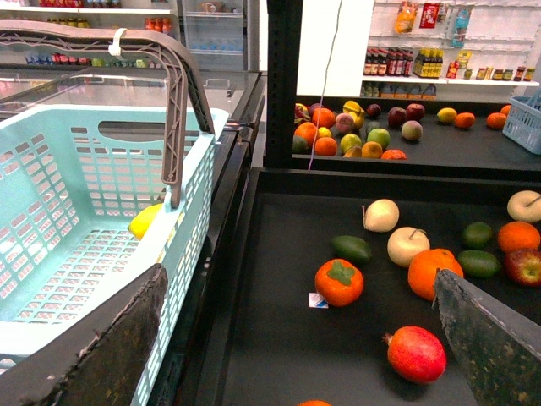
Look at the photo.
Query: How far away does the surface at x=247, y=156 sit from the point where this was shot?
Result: 33.0 in
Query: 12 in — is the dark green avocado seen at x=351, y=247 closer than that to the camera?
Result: No
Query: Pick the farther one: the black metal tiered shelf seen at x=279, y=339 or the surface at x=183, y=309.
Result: The black metal tiered shelf seen at x=279, y=339
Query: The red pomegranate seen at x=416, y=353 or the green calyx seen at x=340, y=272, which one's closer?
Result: The red pomegranate
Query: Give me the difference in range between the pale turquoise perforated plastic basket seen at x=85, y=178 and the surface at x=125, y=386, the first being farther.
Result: 17.1 in
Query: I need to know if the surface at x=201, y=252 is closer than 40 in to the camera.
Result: Yes
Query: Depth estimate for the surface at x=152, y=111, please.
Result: 18.2 in
